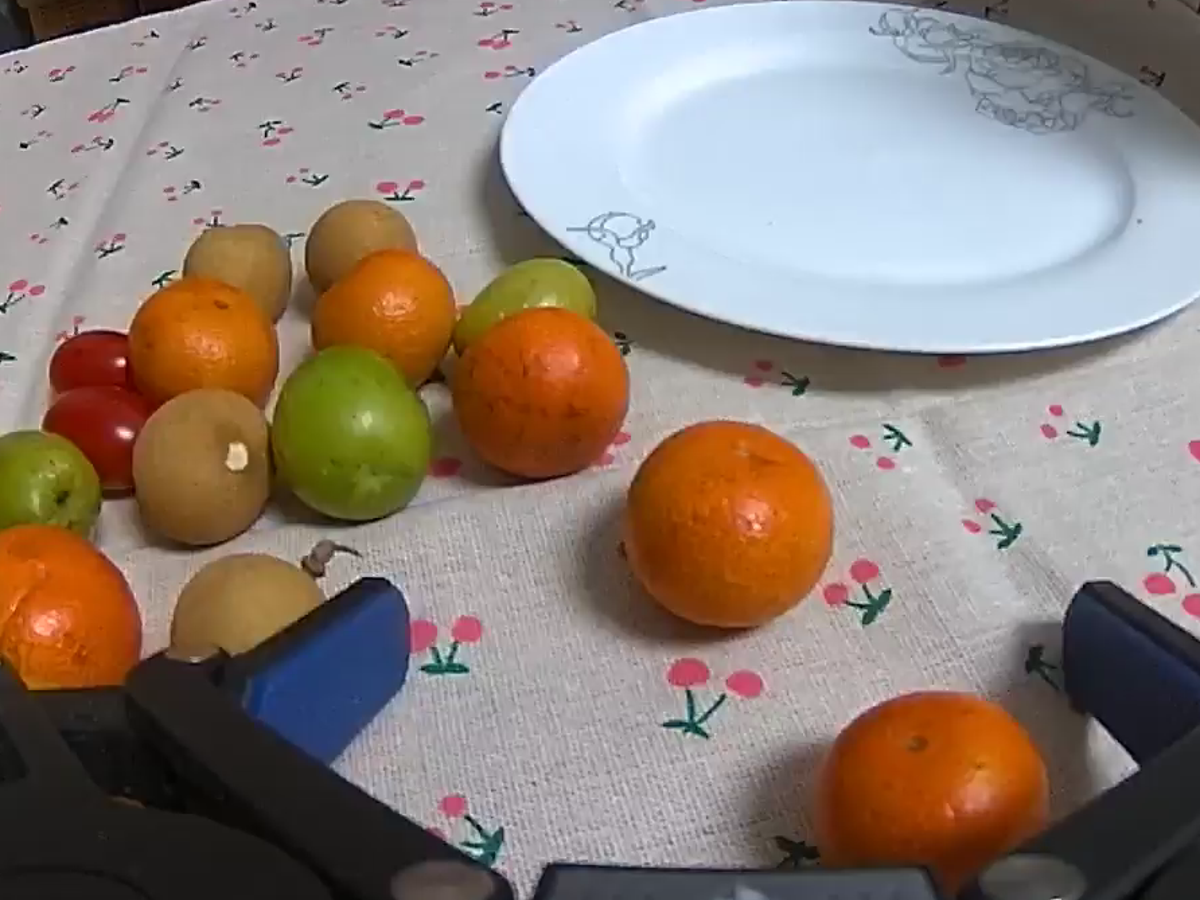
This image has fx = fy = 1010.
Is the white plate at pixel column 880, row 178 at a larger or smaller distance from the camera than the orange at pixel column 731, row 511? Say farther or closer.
farther
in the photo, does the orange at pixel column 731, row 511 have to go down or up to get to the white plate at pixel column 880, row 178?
up
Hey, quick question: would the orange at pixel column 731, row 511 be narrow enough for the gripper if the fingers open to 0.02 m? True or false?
false
